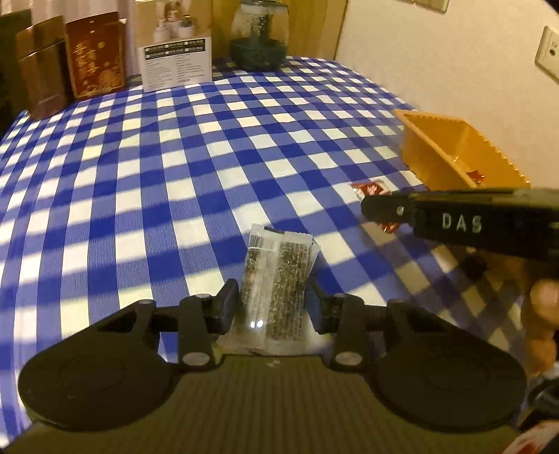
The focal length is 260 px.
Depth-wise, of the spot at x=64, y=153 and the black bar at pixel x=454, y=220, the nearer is the black bar at pixel x=454, y=220.
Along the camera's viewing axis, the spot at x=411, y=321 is 8 cm out.
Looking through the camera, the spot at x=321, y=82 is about 49 cm away.
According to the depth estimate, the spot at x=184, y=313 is 9 cm from the camera.
